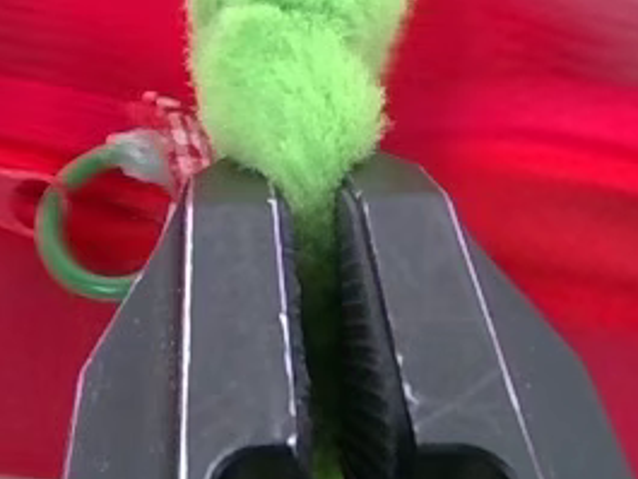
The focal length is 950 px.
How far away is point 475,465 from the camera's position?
0.061 m

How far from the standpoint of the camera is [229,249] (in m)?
0.071

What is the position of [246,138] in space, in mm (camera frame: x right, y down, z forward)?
(-7, -9, 83)

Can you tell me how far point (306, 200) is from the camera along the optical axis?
0.081m

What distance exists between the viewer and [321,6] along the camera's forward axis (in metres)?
0.088

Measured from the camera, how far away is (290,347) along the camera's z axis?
64 millimetres

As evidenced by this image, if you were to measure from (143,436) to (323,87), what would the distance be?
0.037 meters

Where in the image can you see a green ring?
(80, 225)

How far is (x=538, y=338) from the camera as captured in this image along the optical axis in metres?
0.068

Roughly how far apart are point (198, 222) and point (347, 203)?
0.013 metres

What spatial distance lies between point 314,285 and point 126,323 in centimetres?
1.9

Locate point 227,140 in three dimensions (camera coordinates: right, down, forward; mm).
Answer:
(-8, -9, 85)

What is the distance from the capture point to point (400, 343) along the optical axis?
0.214 ft

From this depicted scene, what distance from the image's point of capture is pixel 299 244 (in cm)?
8.0
